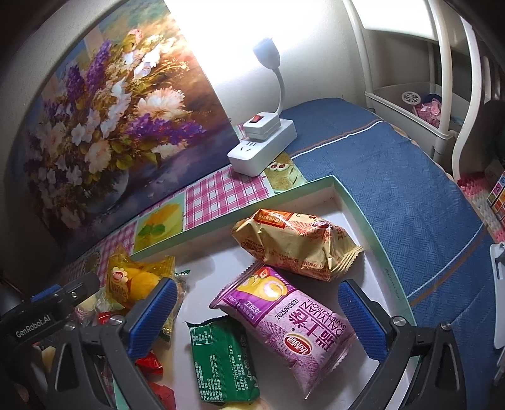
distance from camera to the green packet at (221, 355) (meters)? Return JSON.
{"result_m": 0.119}
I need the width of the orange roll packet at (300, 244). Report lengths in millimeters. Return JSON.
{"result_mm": 44}
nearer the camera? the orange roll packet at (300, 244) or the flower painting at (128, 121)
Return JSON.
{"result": "orange roll packet"}
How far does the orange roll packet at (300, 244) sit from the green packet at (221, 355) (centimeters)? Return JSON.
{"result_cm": 10.2}
